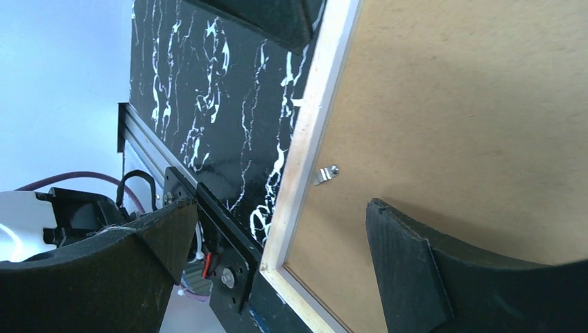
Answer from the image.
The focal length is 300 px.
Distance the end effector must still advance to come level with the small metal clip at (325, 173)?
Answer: 3.3 cm
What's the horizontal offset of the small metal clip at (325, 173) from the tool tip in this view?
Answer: Right: 2.7 cm
